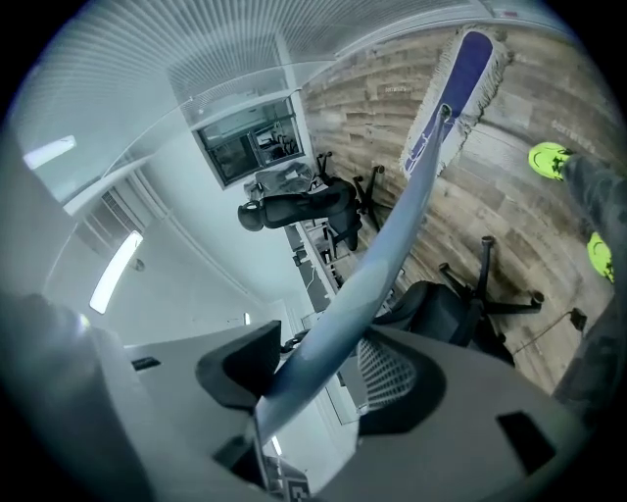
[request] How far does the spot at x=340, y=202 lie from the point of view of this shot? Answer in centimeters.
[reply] 109 cm
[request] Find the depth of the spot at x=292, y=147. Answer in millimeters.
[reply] 2810 mm
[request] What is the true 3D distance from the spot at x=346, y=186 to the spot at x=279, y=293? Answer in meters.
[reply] 4.98 m
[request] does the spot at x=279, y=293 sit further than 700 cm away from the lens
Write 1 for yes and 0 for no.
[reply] 0
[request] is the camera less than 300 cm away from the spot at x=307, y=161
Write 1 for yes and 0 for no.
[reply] 1
